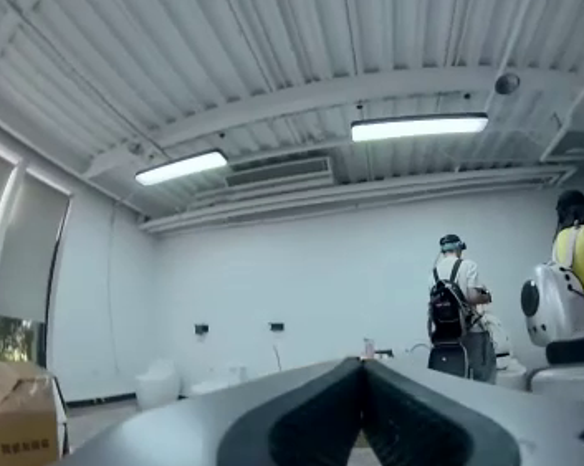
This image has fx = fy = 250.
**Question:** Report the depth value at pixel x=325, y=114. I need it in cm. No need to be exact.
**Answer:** Maybe 227 centimetres.

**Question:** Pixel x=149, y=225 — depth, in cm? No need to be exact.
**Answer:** 383 centimetres from the camera.

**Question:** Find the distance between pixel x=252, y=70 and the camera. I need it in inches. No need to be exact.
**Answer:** About 74 inches from the camera.

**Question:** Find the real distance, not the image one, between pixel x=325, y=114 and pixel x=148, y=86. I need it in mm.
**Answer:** It's about 1632 millimetres.

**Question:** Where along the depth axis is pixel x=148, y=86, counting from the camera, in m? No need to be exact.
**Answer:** About 2.00 metres.

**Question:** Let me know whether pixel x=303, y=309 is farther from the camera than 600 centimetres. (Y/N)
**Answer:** N

